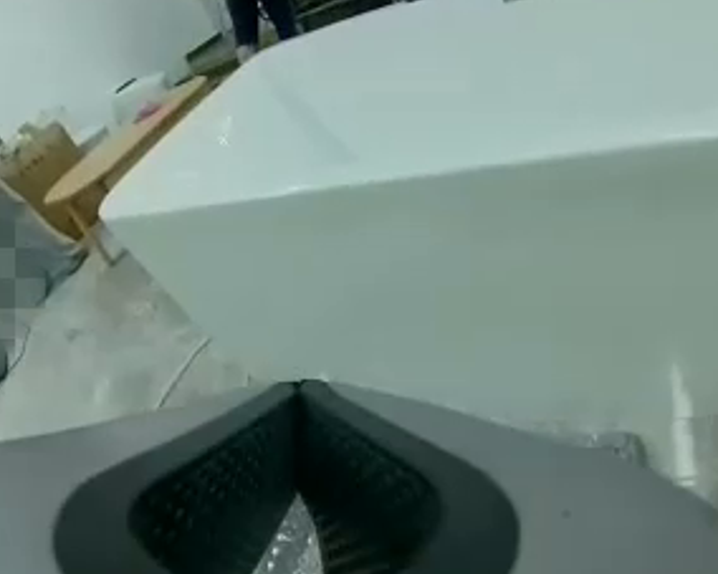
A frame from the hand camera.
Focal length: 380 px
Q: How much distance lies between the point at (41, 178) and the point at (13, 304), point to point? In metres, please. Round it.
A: 0.8 m
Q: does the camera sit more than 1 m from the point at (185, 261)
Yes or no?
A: no
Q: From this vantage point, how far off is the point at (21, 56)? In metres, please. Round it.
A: 1.9 m
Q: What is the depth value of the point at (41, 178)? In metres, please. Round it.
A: 1.7 m
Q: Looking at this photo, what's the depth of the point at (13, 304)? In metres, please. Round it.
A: 1.5 m
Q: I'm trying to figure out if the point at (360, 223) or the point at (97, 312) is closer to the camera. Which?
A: the point at (360, 223)
